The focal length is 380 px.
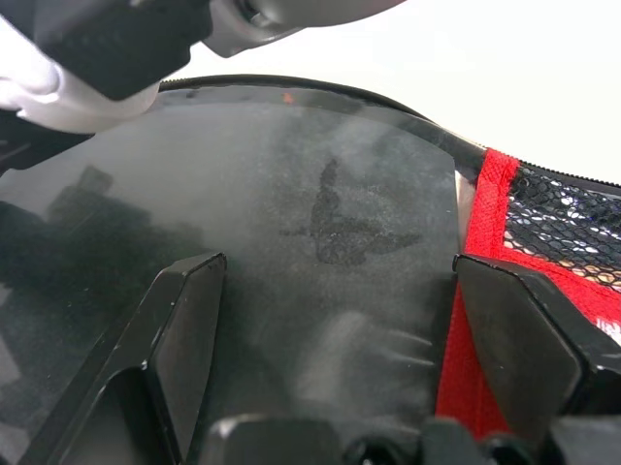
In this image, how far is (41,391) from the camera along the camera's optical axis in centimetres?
8.6

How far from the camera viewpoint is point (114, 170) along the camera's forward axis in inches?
5.27

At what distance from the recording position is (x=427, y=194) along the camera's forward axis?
126mm

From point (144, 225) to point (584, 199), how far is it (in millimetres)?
139

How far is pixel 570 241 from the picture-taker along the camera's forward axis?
11.4 centimetres

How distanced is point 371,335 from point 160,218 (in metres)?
0.074

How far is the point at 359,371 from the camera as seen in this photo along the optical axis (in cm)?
9.3

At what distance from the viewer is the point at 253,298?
10.4 centimetres

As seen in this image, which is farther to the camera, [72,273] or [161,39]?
[72,273]

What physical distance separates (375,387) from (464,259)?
40 millimetres

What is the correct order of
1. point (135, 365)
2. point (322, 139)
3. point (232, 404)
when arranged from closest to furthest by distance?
point (135, 365) < point (232, 404) < point (322, 139)

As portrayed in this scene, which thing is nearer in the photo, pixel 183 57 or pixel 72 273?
pixel 183 57

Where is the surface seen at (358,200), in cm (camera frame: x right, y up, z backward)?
(1.6, 1.2, -12.5)

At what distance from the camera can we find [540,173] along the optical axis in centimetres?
12.4

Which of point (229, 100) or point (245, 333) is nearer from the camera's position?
point (245, 333)

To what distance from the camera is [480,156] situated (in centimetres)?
13.2

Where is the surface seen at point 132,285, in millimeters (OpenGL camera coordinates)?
(-49, -14, -105)

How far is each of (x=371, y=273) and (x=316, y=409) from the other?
0.039 metres

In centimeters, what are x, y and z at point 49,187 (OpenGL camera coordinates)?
(-8.8, 1.6, -12.8)

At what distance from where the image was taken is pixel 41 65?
68 millimetres

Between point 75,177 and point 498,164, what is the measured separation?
14.4cm

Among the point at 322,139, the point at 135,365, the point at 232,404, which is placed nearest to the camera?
the point at 135,365

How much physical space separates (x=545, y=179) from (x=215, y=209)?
0.351ft
